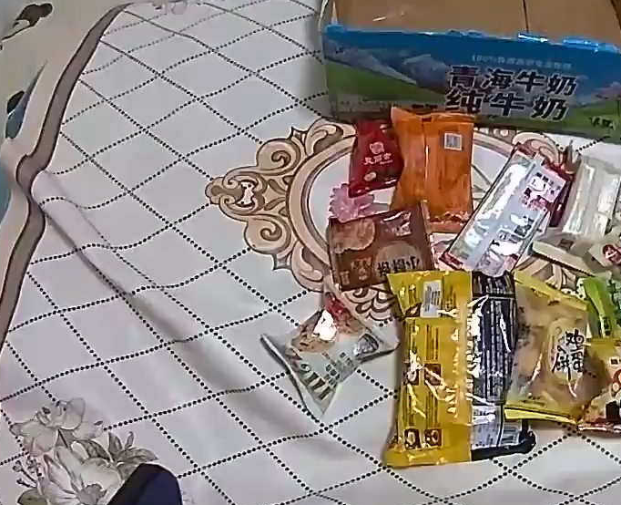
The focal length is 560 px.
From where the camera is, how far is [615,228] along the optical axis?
0.307 m

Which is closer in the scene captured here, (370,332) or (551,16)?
(370,332)

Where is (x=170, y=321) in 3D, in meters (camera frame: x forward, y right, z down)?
(0.328, -0.084, 0.039)

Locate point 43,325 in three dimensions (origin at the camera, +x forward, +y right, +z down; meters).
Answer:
(0.328, -0.172, 0.042)

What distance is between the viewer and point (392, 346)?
31.0 centimetres

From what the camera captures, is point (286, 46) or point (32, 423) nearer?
point (32, 423)

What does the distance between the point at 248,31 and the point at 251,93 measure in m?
0.067

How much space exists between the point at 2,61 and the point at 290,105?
2.890ft

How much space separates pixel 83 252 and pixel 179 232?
0.218ft

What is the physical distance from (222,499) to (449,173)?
23.2 centimetres

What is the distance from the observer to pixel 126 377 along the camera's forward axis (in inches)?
12.41

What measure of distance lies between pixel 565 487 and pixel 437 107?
23.8 centimetres

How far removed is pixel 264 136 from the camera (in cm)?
37.5

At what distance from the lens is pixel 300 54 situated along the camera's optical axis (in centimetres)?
40.0

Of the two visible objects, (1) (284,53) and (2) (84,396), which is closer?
(2) (84,396)

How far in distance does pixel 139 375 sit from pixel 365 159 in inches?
7.44

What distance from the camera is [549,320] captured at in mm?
286

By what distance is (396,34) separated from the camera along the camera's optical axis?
29.8cm

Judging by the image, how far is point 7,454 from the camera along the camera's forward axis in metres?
0.289

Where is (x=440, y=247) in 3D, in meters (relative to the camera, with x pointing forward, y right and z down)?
(0.328, 0.077, -0.003)

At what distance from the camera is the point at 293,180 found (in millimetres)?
359
